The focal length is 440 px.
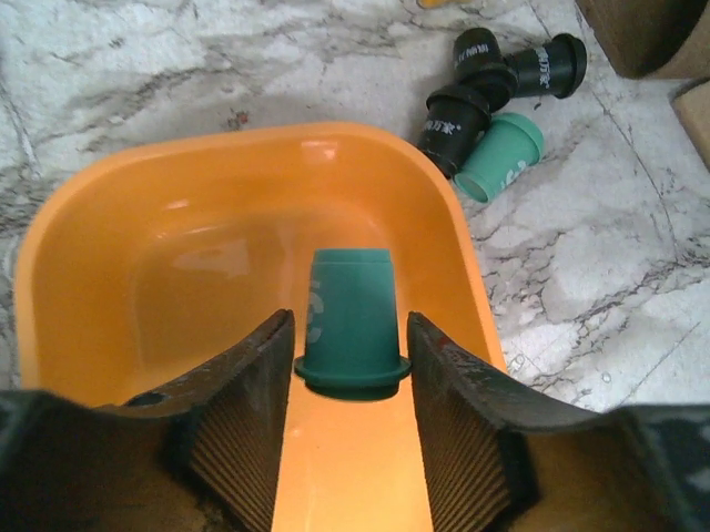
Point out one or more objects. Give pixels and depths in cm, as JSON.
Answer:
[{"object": "storage basket", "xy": [122, 244], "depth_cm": 19.1}]

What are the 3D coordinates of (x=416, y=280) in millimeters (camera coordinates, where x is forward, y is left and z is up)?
(208, -30, -6)

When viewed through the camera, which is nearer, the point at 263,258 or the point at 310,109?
the point at 263,258

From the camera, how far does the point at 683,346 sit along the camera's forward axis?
256 mm

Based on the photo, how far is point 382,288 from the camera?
0.424 ft

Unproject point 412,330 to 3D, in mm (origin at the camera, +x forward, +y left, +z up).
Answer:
(136, -18, -20)

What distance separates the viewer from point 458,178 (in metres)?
0.238

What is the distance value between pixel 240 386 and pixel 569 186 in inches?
9.68

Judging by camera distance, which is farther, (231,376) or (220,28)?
(220,28)

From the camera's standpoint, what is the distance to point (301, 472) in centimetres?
20.5

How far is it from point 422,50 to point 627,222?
164mm

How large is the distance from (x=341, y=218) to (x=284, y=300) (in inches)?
2.01

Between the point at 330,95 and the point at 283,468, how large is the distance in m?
0.199

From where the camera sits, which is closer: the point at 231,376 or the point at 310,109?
the point at 231,376

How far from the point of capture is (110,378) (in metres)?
0.184

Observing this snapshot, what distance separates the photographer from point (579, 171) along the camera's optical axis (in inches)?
10.48

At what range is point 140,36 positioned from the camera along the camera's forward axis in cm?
23.5

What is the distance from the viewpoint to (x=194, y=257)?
0.213m
